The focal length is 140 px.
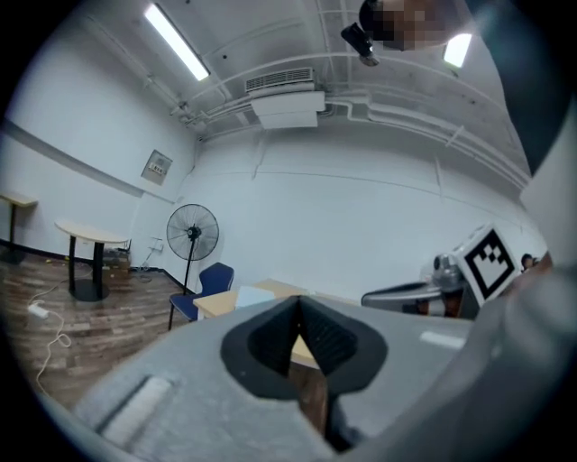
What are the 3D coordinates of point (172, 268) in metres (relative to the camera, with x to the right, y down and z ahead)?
(-2.198, 0.722, 1.948)

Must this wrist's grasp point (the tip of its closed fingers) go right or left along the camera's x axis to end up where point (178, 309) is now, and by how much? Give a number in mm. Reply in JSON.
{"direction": "left", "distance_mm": 959}

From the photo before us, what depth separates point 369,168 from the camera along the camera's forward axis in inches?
58.48

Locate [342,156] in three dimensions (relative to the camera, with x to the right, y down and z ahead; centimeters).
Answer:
(64.3, -95.5, 161.5)

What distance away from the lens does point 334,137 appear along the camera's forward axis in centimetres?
171.6

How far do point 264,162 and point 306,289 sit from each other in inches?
71.98

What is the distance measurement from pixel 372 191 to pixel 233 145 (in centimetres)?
245.2

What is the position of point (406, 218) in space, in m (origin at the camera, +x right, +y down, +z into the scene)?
(1.245, -0.111, 1.250)

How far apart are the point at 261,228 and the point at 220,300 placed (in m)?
1.074

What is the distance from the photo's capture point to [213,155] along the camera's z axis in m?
2.305

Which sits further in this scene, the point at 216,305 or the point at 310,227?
the point at 310,227

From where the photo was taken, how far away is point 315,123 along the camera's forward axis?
1.536m

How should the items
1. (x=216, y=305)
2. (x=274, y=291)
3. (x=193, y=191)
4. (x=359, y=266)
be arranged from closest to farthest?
1. (x=216, y=305)
2. (x=274, y=291)
3. (x=359, y=266)
4. (x=193, y=191)

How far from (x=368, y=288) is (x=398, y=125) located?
1829mm

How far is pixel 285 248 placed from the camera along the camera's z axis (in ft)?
5.032

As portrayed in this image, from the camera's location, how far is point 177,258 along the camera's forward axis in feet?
6.416

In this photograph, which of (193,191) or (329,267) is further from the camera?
(193,191)

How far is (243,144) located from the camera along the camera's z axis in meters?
2.132

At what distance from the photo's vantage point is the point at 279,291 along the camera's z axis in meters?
1.131

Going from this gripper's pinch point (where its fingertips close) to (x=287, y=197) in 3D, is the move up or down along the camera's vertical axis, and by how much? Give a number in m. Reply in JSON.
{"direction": "up", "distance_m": 0.451}

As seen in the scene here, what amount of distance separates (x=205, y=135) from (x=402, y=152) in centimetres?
365.1

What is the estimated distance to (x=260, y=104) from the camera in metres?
1.371

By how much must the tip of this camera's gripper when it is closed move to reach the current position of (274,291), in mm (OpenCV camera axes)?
(-173, 495, 1020)

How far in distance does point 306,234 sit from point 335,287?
0.647 metres

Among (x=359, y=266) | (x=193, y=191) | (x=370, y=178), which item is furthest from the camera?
(x=193, y=191)

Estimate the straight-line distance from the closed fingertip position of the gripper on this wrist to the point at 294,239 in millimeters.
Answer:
1424

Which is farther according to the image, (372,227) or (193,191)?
(193,191)
